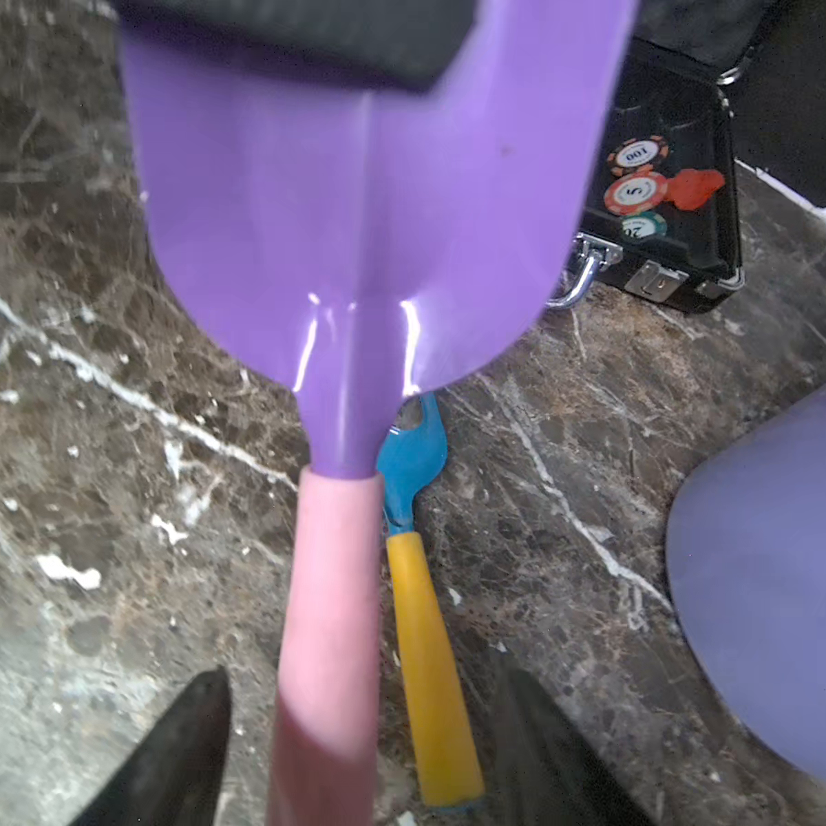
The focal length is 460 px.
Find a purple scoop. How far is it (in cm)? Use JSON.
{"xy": [378, 262], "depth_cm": 8.7}
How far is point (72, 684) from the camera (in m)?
0.19
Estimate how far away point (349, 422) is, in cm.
8.4
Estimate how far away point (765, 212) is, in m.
0.38
